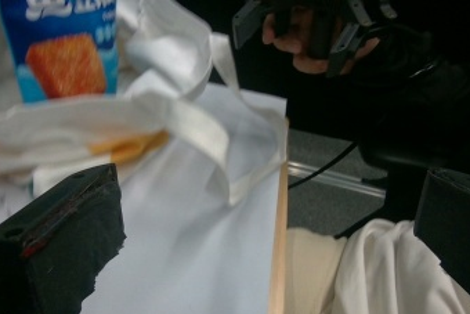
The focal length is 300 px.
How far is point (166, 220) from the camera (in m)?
0.282
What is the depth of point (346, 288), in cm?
29.1
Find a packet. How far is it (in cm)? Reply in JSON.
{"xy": [60, 31], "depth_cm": 29.0}
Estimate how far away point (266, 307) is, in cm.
23.5
